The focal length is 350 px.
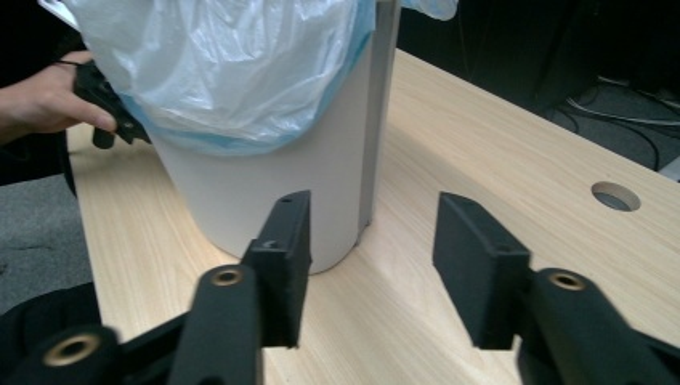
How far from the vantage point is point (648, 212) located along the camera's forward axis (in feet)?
1.241

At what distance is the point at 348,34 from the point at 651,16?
224.8 cm

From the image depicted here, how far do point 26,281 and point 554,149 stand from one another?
56.87 inches

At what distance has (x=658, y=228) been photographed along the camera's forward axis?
1.187 ft

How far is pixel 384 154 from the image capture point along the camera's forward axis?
454mm

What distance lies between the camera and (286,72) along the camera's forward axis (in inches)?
6.43

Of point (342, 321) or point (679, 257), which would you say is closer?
point (342, 321)

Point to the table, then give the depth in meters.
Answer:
(499, 153), 0.453 meters

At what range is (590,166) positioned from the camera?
1.420 ft

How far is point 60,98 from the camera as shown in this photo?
33.8 cm

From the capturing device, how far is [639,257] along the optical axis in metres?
0.338

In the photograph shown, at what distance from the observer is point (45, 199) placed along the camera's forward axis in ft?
4.352

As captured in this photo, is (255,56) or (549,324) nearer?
(549,324)

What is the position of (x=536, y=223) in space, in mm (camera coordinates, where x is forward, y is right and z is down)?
(368, 209, 34)

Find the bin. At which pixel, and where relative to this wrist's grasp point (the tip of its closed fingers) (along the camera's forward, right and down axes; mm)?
[275, 183], offset (128, -53, -12)

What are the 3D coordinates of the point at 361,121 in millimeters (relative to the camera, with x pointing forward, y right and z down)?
(238, 15, -48)

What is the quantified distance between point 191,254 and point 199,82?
221 millimetres

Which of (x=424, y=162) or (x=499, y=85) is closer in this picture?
(x=424, y=162)

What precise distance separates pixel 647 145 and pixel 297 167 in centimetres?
192.1
